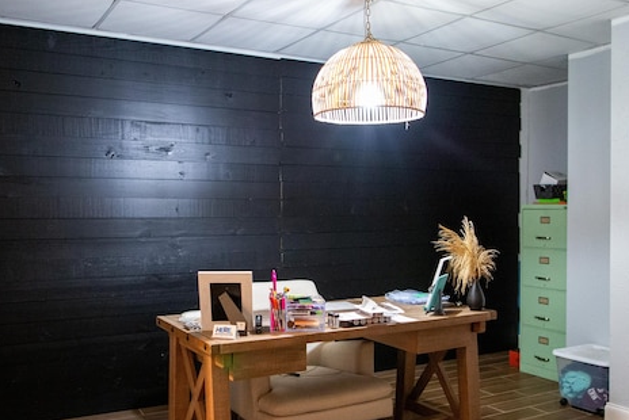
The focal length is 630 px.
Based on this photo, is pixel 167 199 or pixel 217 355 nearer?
pixel 217 355

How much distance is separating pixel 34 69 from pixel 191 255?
154 cm

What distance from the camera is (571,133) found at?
15.8ft

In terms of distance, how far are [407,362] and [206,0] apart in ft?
7.58

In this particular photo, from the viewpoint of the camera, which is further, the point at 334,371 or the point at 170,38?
the point at 170,38

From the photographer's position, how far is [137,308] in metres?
4.18

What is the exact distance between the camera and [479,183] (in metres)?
5.74

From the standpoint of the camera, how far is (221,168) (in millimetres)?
4483

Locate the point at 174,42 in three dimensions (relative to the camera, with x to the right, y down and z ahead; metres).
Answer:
(-0.95, -1.13, 4.31)

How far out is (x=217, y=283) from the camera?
2755 mm

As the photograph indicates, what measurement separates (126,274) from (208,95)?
1.36 metres

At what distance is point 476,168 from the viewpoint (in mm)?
5725

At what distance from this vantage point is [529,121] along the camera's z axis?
19.7ft

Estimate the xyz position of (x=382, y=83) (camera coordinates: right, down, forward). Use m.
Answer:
(0.30, -0.56, 2.83)

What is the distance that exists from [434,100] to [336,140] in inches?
41.2

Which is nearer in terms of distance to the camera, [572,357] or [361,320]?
[361,320]

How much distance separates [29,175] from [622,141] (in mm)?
3604

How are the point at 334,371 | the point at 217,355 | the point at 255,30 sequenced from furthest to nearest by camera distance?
the point at 255,30, the point at 334,371, the point at 217,355

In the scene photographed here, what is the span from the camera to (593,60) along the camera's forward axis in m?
4.67

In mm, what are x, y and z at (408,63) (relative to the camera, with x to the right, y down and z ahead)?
(426, -666, 2914)

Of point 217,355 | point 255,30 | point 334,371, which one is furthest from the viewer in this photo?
point 255,30

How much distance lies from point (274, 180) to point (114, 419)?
198 centimetres

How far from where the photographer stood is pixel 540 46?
453cm
